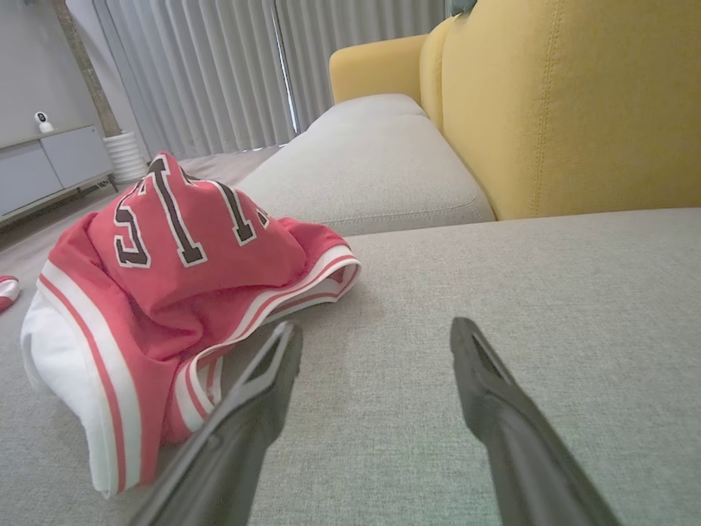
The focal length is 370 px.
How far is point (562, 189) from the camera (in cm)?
51.1
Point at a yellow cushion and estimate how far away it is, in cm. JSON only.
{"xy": [432, 51], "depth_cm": 154.3}
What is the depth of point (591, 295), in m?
0.26
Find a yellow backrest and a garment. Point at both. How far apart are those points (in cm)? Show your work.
Yellow backrest: at (596, 95), depth ≈ 44.0 cm
Garment: at (175, 270), depth ≈ 20.2 cm
Difference in the image plane ≈ 44.6 cm
Depth difference = 44.0 − 20.2 = 23.8 cm
Straight-line distance = √(difference in the image plane² + depth difference²) = √(44.6² + 23.8²) = 50.6 cm
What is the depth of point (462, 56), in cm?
92.9
